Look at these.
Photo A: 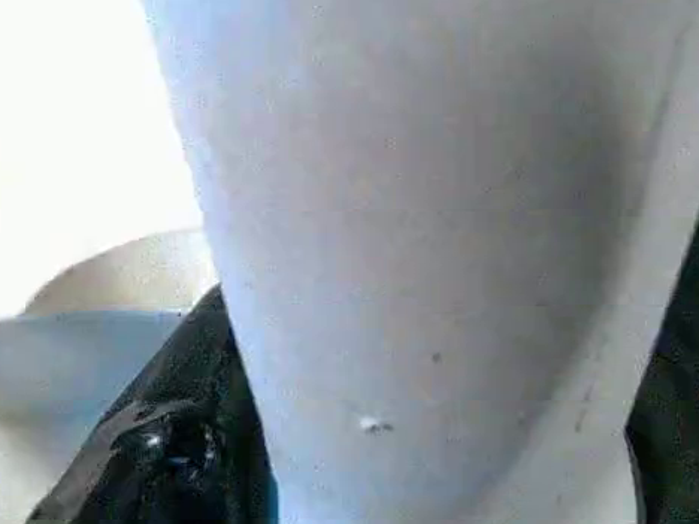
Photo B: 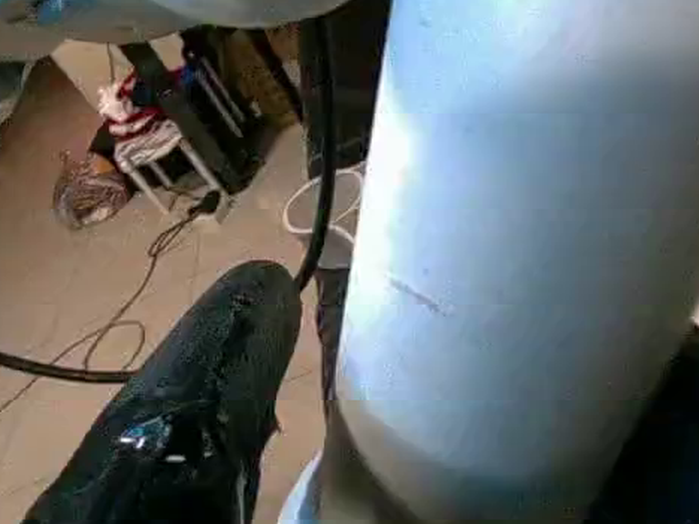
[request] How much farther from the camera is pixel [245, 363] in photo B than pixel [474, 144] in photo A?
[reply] 3.4 centimetres
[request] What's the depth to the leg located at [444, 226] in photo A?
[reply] around 4.9 centimetres
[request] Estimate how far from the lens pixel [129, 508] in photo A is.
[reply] around 6.3 centimetres
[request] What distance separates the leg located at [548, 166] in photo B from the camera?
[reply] around 5.5 centimetres
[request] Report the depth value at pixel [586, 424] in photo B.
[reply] around 7.0 centimetres
